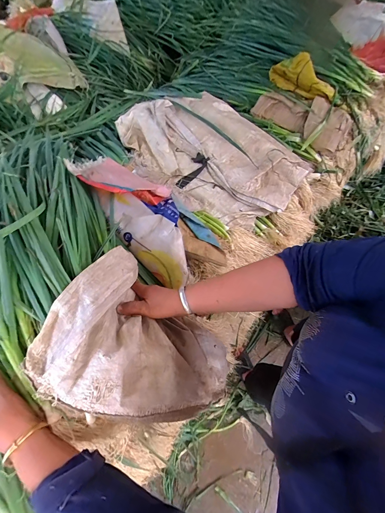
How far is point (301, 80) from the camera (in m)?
0.76
